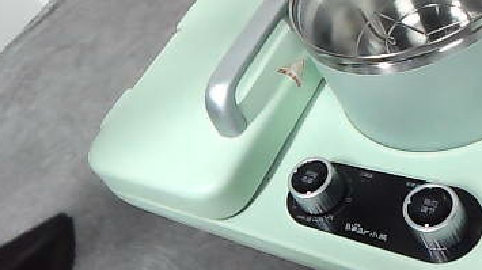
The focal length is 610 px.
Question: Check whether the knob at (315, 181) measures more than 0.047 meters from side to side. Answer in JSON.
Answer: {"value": false}

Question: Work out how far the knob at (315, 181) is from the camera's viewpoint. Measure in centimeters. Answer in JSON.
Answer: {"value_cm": 39.5}

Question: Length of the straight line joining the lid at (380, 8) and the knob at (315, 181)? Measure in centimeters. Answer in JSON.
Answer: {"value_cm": 12.1}

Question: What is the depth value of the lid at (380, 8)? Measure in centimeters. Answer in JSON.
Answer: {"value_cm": 40.5}

